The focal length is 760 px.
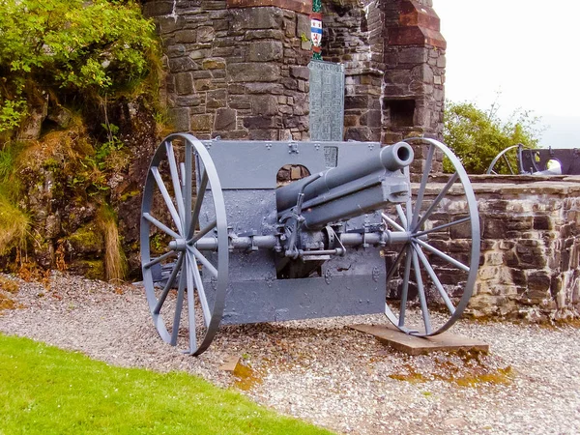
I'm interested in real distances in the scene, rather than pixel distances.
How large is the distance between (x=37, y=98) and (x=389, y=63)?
586cm

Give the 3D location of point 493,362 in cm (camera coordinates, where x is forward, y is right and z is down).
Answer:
(600, 160, 114)

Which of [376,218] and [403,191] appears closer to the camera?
[403,191]

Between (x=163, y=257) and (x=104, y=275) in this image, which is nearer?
(x=163, y=257)

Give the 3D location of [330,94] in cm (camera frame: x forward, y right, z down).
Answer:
(1205, 63, -195)

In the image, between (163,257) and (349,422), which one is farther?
(163,257)

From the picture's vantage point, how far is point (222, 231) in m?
4.74

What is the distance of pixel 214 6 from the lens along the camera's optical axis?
9.26 m

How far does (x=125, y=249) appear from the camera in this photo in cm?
888

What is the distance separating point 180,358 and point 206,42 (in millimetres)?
5059

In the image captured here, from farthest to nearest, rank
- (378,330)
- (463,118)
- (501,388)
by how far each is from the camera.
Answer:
(463,118)
(378,330)
(501,388)

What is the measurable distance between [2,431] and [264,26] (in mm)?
6140

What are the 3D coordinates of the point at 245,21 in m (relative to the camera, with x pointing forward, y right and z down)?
(9.04, -0.53, -2.32)

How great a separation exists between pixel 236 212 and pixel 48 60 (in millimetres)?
3917

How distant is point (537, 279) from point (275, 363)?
3161 mm

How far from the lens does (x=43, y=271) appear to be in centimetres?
818

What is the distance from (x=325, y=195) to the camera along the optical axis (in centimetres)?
535

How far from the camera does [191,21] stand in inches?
369

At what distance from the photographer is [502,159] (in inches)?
701

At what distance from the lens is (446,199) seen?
7637 mm

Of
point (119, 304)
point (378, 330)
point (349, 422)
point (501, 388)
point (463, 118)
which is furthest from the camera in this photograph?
point (463, 118)

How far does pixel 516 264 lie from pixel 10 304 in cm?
486

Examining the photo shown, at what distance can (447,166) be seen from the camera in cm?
1788
